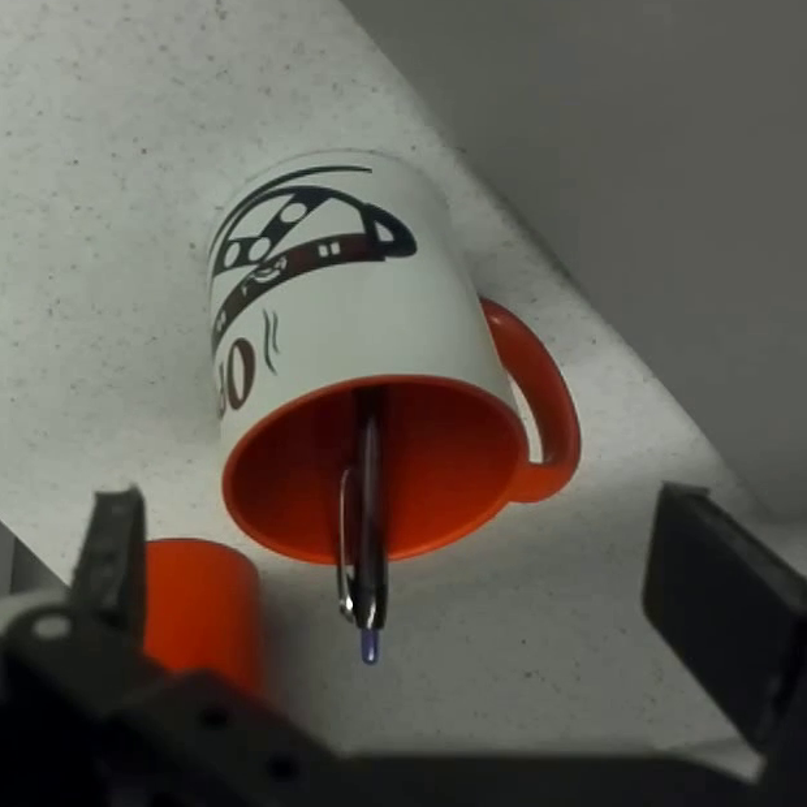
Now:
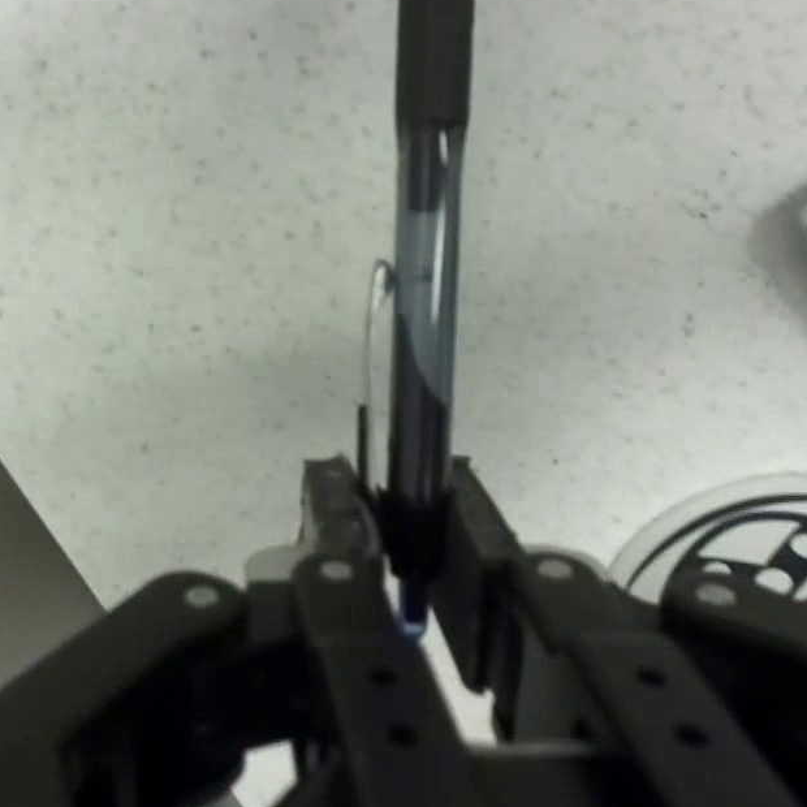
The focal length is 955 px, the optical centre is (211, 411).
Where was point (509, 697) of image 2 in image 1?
on the gripper
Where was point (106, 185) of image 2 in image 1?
out of view
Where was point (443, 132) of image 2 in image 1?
moved
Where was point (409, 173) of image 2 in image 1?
moved
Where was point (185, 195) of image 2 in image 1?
out of view
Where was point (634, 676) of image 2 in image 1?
on the gripper
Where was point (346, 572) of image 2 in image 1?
on the gripper
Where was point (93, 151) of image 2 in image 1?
out of view
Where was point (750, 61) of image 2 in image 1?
out of view
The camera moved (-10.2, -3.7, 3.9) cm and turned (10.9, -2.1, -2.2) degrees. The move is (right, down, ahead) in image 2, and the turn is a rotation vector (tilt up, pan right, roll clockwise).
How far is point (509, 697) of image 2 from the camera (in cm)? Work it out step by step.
In image 1: it moves with the camera, so can't triangulate
Estimated depth ≈ 13.3 cm
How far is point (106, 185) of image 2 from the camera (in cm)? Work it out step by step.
In image 1: out of view, so can't triangulate
Estimated depth ≈ 21.4 cm
